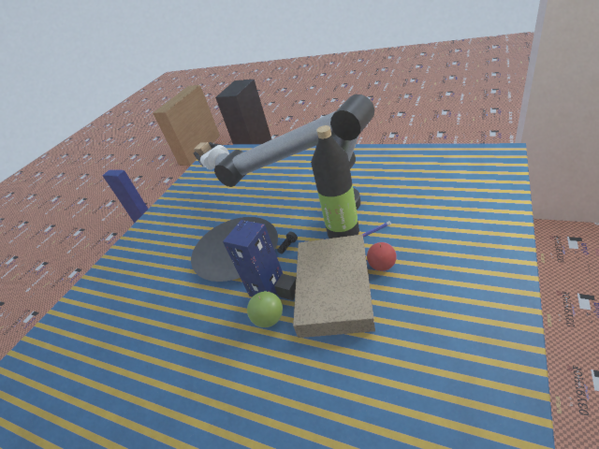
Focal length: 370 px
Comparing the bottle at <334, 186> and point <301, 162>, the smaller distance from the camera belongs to the bottle at <334, 186>.
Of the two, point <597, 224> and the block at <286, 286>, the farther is point <597, 224>.
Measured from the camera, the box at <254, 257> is 787 millimetres away.
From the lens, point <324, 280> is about 836 millimetres away.
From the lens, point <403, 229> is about 967 millimetres away.
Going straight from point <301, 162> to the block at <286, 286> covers 608 millimetres.
